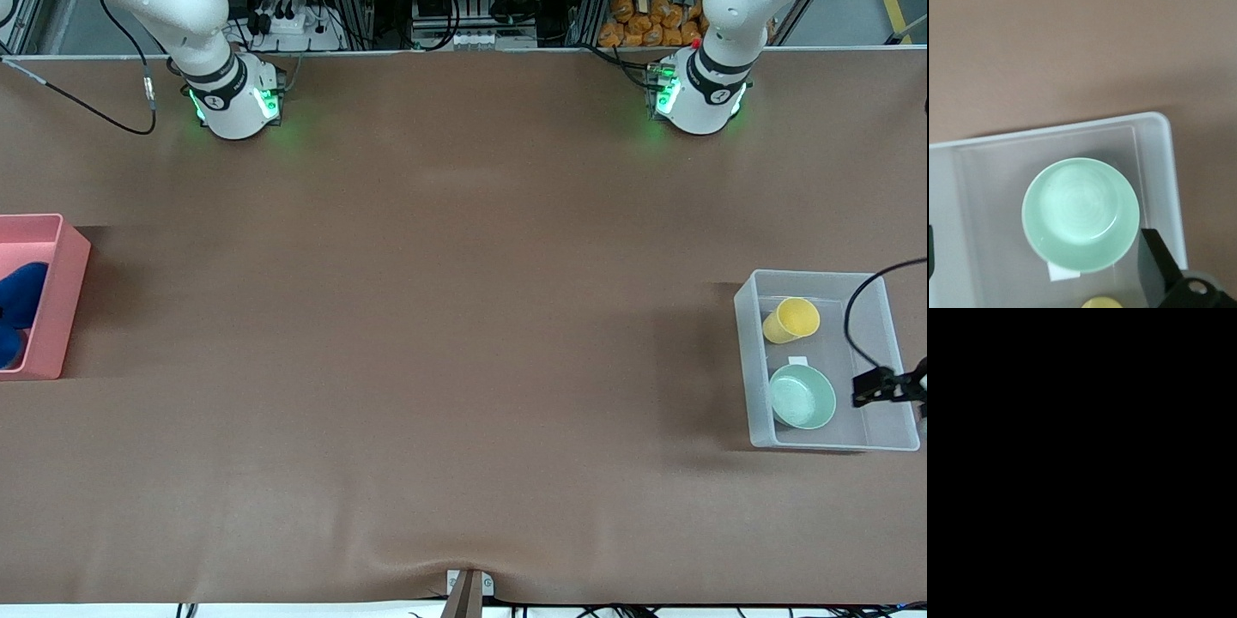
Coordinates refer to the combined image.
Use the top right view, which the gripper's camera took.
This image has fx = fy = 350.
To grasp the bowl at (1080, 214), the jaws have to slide right.
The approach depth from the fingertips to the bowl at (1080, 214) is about 9.1 inches.
